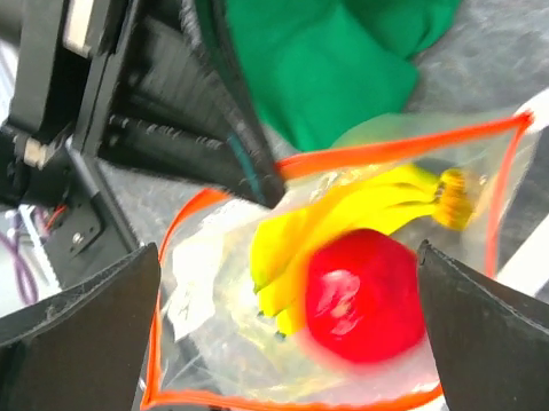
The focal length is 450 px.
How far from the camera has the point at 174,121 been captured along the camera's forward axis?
0.180 m

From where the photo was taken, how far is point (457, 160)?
1.193ft

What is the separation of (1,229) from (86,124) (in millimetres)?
590

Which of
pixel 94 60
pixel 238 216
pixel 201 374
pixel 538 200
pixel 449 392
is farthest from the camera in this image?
pixel 201 374

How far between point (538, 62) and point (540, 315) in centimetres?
35.9

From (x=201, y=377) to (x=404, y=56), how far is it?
0.372 metres

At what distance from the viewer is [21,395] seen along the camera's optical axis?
75 mm

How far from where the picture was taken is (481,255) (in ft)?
1.152

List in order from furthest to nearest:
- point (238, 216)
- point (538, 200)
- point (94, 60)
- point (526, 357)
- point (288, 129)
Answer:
1. point (288, 129)
2. point (538, 200)
3. point (238, 216)
4. point (94, 60)
5. point (526, 357)

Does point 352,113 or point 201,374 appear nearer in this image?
point 352,113

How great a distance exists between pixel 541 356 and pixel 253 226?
0.627 ft

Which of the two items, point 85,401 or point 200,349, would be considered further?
point 200,349

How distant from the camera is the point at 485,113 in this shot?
38.1 centimetres

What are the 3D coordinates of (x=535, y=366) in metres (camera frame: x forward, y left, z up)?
(0.076, -0.045, -0.028)

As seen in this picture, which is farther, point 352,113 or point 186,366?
point 186,366

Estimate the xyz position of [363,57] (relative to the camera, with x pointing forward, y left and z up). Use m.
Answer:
(0.383, -0.078, 0.128)

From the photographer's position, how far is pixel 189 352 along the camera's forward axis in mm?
475

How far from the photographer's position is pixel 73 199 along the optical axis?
1.917 ft

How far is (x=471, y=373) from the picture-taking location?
4.09 inches

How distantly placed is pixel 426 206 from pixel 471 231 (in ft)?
0.132

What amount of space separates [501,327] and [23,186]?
1.801 ft

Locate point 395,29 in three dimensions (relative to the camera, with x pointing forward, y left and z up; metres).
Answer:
(0.395, -0.110, 0.159)

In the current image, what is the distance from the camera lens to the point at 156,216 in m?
0.534
